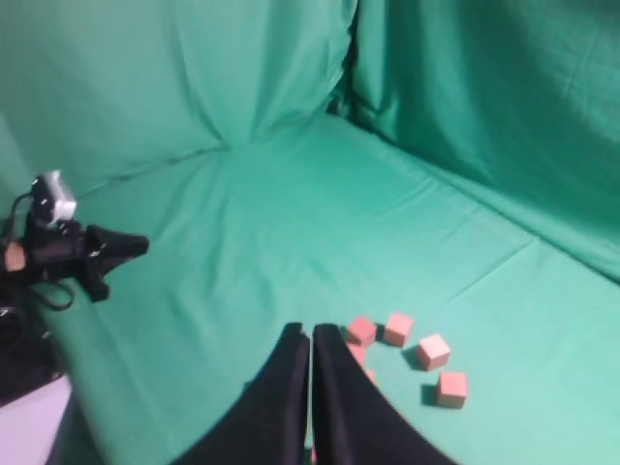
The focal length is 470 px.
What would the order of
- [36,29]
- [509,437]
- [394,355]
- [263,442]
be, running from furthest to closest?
1. [36,29]
2. [394,355]
3. [509,437]
4. [263,442]

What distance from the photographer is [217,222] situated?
34.66 inches

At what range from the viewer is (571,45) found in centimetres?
74.8

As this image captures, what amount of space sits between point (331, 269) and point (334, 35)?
583 millimetres

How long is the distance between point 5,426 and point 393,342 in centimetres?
49.2

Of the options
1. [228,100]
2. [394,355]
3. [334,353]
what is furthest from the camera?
[228,100]

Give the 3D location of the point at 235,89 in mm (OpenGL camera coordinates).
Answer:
(-164, 269, -1020)

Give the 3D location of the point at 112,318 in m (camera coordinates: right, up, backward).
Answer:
(-0.290, -0.150, -0.696)

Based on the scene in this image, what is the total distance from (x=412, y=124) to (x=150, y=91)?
54.8 centimetres

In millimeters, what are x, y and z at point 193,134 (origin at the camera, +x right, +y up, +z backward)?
(-255, 173, -1020)

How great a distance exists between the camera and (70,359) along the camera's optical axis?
64.1 cm

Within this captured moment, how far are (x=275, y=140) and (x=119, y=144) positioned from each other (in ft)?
1.161

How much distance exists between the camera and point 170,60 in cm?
90.0

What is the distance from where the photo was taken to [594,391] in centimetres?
59.9

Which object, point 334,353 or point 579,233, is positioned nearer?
point 334,353

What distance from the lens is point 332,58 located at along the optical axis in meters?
1.115

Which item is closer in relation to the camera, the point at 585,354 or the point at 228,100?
the point at 585,354

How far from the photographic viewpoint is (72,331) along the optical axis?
0.674 metres

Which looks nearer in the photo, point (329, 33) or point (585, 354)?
point (585, 354)

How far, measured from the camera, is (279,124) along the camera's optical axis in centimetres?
114.9

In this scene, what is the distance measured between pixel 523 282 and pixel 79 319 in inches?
26.54

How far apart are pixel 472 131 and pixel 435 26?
213 millimetres

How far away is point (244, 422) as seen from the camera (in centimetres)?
7.4
